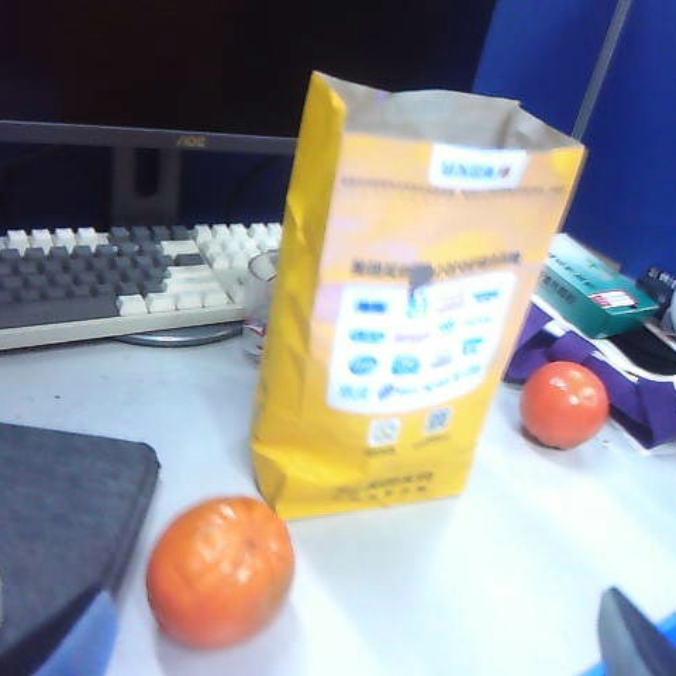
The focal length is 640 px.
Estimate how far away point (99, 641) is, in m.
0.087
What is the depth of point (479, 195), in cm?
33.1
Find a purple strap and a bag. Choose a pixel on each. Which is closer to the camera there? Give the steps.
Purple strap: at (645, 409), depth ≈ 61.4 cm
Bag: at (428, 196), depth ≈ 31.9 cm
Depths: 31.9 < 61.4
Answer: bag
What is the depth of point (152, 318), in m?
0.563
